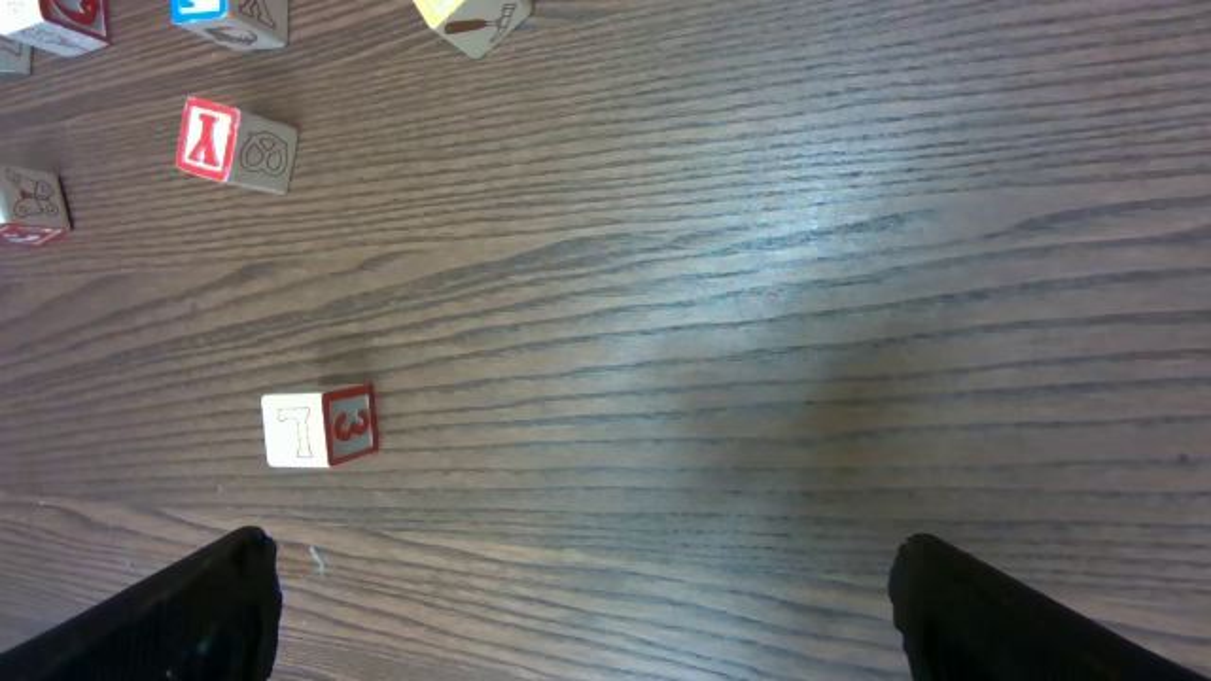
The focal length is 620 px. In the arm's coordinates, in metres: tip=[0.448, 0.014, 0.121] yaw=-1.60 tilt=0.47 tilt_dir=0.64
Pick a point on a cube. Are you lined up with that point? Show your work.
Cube: at (322, 424)
Spot straight below the gripper: (710, 414)
Error right in the image ≈ -0.144 m
Error up in the image ≈ -0.007 m
Image right, in the arm's axes = (cos(yaw), sin(yaw)) = (cos(-1.60), sin(-1.60)) = (-0.029, -1.000)
Image up, in the arm's axes = (-sin(yaw), cos(yaw)) = (1.000, -0.029)
Move = error right * image right + error up * image up = -0.144 * (-0.029, -1.000) + (-0.007) * (1.000, -0.029) = (-0.003, 0.144) m
Target = tip + move = (0.448, 0.014) + (-0.003, 0.144) = (0.445, 0.158) m
Length of the move = sqrt((-0.003)^2 + 0.144^2) = 0.144 m
Lined up (within 0.02 m)? 0.144 >= 0.02, so no
